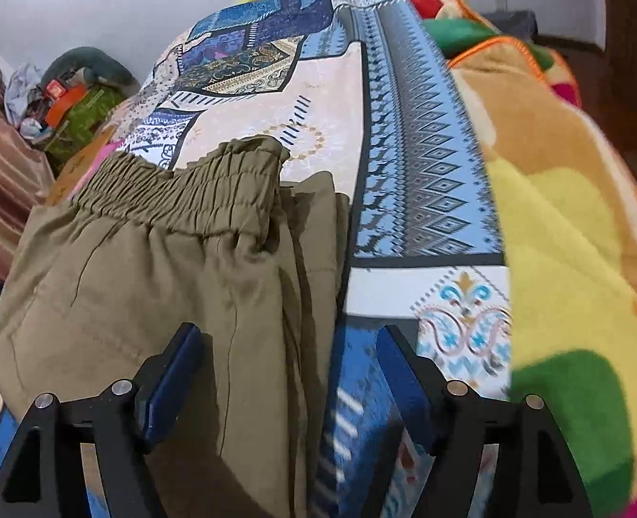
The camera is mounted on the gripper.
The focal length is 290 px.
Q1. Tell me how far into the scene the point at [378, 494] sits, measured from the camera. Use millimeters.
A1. 85 millimeters.

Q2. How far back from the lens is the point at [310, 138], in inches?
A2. 9 inches.

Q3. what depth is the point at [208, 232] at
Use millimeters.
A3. 126 millimeters.

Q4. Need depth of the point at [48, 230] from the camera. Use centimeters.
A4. 13 centimeters.

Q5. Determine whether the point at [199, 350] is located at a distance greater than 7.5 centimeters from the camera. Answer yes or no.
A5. Yes.

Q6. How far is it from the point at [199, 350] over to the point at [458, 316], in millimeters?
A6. 109 millimeters.

